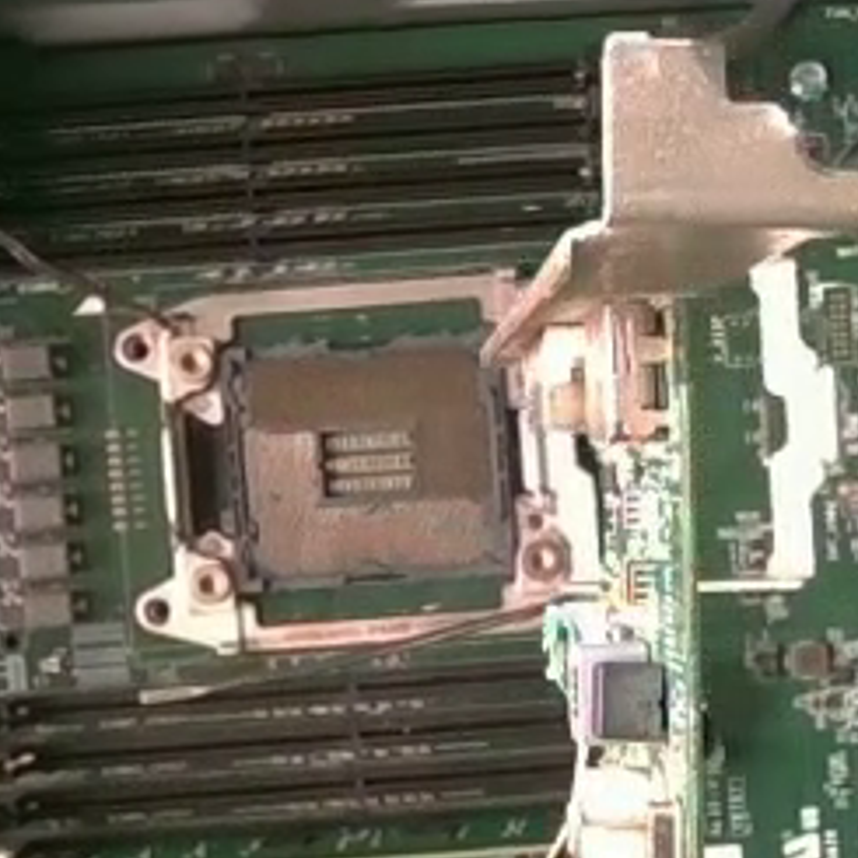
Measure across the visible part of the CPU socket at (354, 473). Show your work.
Physical size ≈ 7.4 cm
Edge pixels: (339, 289), (368, 638)
Size in pixels = sqrt((368 - 339)^2 + (638 - 289)^2) = 350 px
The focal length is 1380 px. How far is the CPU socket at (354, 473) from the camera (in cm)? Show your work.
Depth = focal length * physical size / size in pixels = 1380 * 7.4 / 350 = 29.2 cm
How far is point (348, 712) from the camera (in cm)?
29.3
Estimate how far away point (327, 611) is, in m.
0.294
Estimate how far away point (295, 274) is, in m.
0.292
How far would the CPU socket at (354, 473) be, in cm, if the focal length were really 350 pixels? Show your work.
Depth = focal length * physical size / size in pixels = 350 * 7.4 / 350 = 7.4 cm
